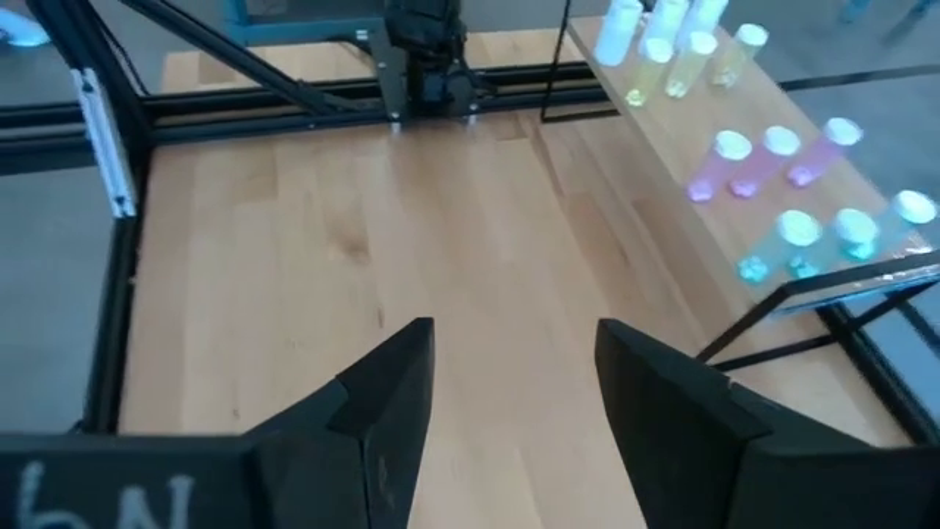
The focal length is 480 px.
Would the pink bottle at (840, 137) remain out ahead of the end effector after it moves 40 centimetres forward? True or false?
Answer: False.
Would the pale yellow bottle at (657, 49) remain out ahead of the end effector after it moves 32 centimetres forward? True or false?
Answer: True.
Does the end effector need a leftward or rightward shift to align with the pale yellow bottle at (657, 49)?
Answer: Right.
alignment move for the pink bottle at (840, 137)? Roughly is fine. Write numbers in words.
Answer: Thirty centimetres to the right, one centimetre up.
